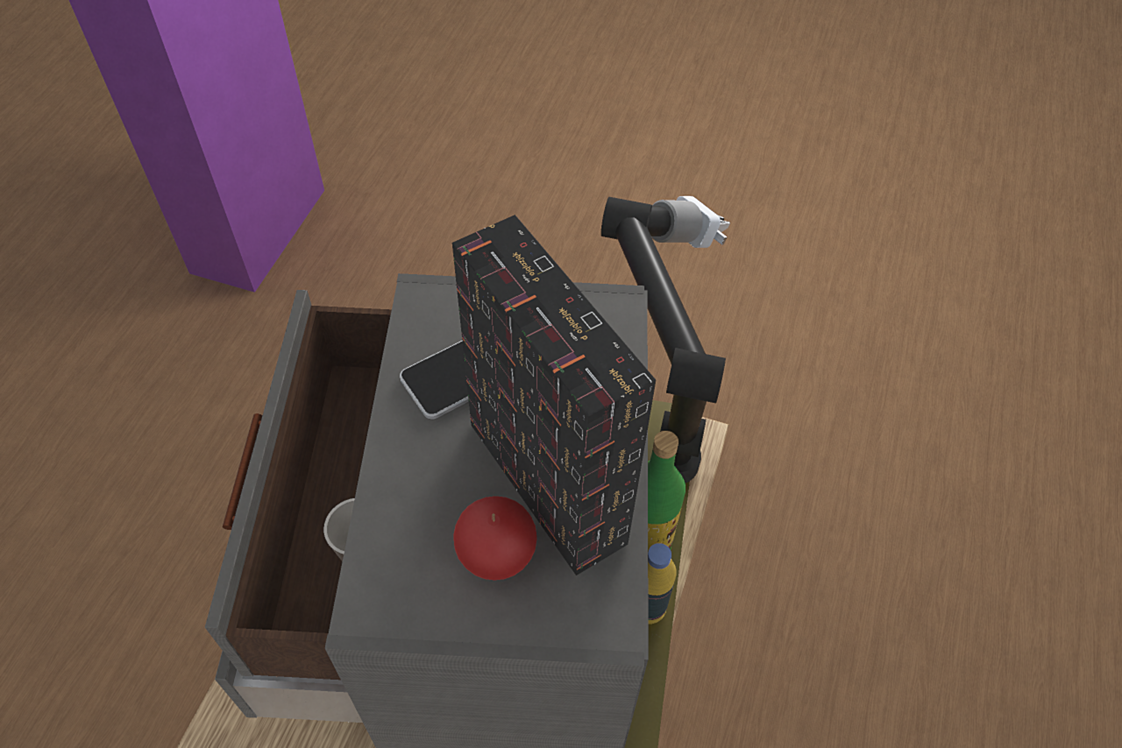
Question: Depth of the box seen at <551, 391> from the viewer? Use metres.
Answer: Roughly 0.73 metres from the viewpoint.

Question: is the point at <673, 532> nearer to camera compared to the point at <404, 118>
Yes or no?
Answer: Yes

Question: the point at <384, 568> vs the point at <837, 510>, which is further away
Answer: Probably the point at <837, 510>.

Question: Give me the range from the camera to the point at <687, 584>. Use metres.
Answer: It's 2.31 metres away.

